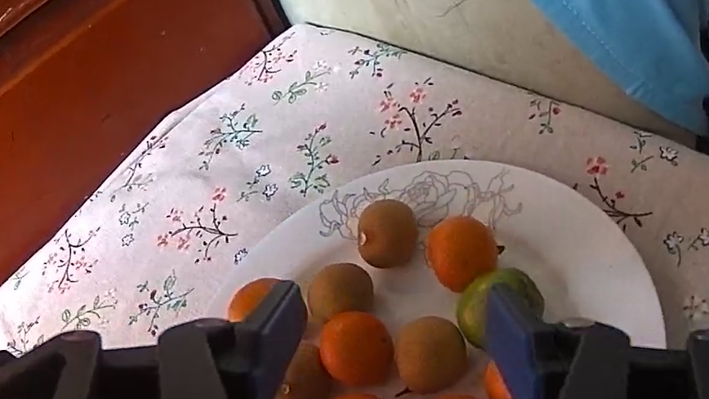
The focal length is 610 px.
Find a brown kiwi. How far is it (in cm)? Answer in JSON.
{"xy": [387, 224], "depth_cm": 26.0}
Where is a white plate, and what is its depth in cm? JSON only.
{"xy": [586, 268], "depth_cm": 22.8}
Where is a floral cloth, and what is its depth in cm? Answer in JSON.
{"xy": [296, 95], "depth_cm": 40.1}
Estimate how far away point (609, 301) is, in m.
0.214
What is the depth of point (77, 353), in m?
0.078
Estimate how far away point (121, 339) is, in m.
0.303
